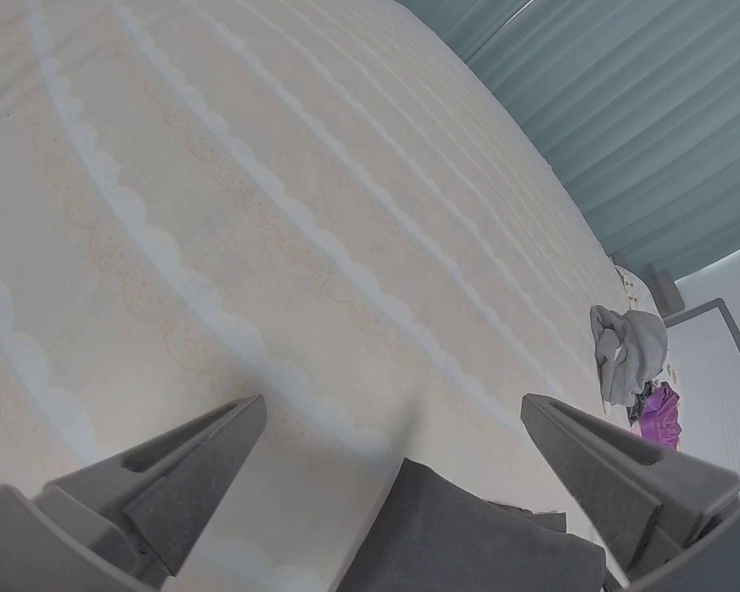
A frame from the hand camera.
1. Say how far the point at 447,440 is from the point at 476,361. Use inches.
2.7 in.
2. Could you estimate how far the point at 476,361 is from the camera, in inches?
8.2 in.
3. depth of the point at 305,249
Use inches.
6.3 in.
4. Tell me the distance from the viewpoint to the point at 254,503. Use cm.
10.0 cm.
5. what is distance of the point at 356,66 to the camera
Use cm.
28.3 cm.
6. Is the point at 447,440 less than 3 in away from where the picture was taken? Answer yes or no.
No.
